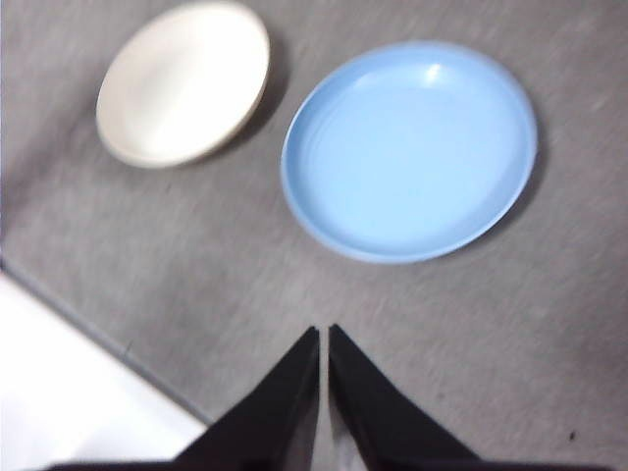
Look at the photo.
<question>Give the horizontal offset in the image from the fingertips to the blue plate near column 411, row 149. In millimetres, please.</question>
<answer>Roughly 76 mm to the right for the blue plate near column 411, row 149.</answer>
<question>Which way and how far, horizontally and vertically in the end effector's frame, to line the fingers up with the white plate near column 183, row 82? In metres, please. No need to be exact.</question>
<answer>The in-plane displacement from the gripper axis to the white plate near column 183, row 82 amounts to 0.15 m to the left and 0.05 m up.</answer>
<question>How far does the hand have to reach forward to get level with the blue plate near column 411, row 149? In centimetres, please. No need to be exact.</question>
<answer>Something like 27 cm.</answer>
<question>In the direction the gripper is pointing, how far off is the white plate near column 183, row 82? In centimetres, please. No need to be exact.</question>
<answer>Still 40 cm.</answer>
